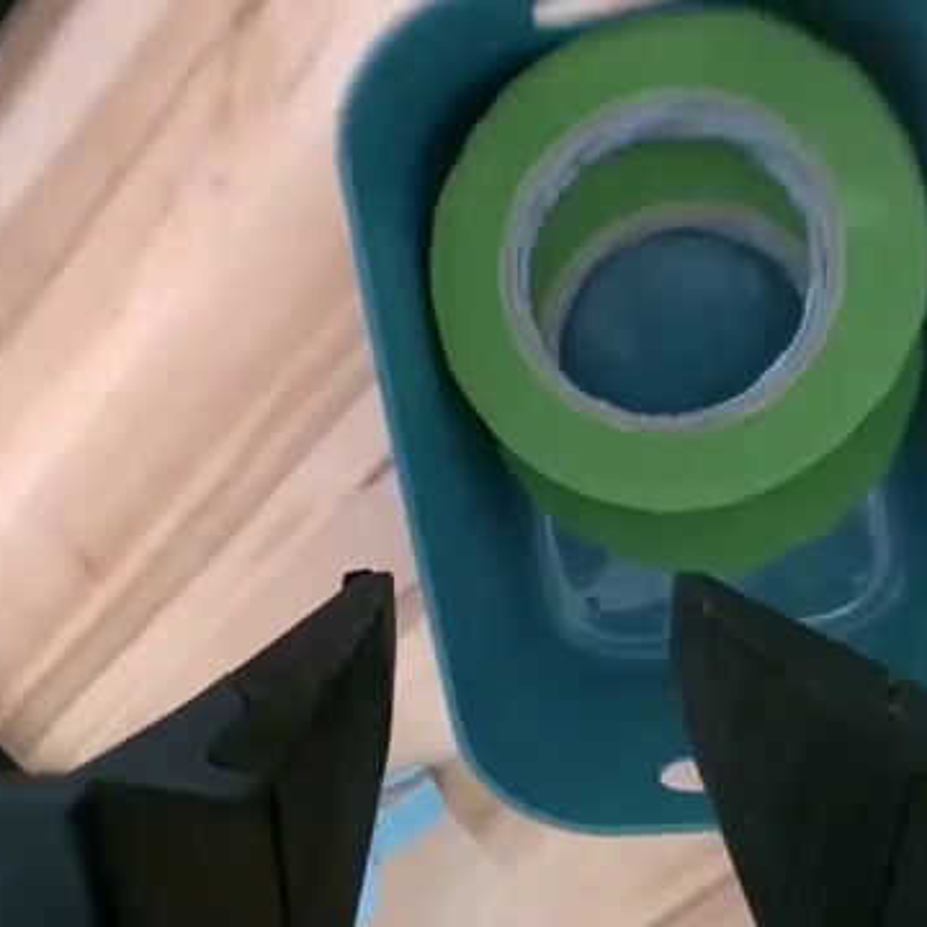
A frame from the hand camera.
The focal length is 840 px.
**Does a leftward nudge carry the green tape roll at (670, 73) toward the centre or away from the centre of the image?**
toward the centre

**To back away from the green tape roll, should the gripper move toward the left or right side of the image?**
left

